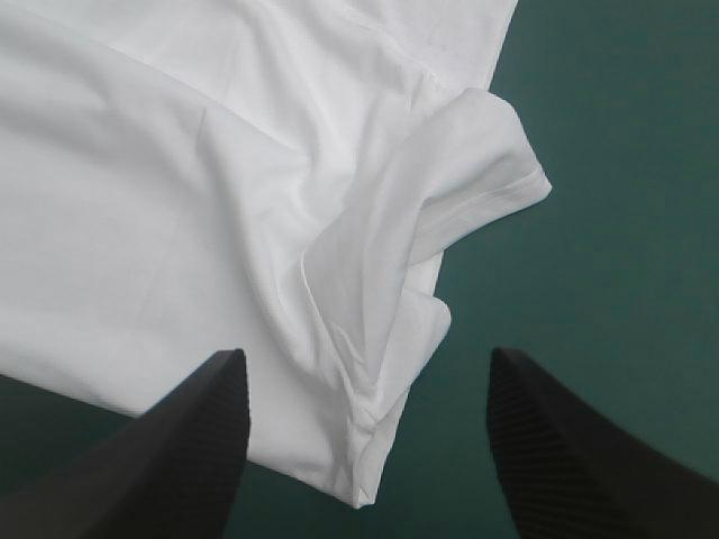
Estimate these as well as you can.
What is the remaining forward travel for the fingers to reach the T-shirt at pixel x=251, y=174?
7.7 inches

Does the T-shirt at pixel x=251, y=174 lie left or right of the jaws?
left

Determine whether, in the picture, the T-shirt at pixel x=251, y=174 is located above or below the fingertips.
above

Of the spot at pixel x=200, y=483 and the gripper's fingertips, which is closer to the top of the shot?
the gripper's fingertips

